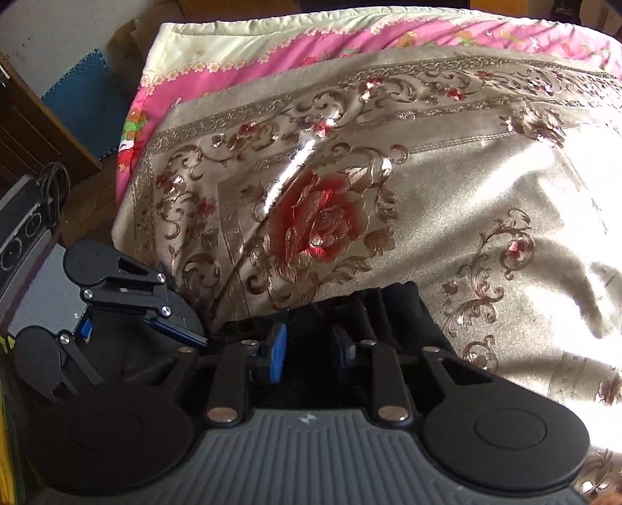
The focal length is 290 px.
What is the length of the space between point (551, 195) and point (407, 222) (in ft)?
0.527

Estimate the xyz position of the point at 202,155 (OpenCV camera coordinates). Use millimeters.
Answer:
(-131, -133, 334)

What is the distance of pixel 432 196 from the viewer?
23.4 cm

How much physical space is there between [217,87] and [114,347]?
393 mm

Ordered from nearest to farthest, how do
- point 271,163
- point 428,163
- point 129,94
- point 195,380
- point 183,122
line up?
point 195,380 → point 428,163 → point 271,163 → point 183,122 → point 129,94

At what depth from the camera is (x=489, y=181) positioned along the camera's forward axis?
0.738 feet

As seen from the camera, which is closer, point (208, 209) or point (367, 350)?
point (367, 350)

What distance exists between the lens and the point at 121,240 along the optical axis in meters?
0.318

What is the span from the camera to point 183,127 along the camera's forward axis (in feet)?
1.139

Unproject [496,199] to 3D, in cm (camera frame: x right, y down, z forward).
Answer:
(17.0, -5.5, 21.7)

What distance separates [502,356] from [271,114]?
1.177 ft

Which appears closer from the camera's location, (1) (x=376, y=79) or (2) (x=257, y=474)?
(2) (x=257, y=474)

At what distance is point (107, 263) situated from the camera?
7.24 inches

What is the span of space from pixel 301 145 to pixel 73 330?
277 millimetres

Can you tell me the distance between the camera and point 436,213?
22.7 centimetres

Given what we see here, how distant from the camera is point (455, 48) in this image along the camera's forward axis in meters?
0.325

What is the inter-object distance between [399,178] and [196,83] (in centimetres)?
36.4

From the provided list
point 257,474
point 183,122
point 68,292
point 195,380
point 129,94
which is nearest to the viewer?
point 257,474

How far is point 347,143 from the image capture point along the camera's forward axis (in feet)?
0.921

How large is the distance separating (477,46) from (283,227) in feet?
1.509

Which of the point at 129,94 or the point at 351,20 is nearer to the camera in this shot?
the point at 351,20

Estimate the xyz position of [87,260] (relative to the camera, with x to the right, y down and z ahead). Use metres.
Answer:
(-0.168, -0.001, 0.176)

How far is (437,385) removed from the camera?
63 mm
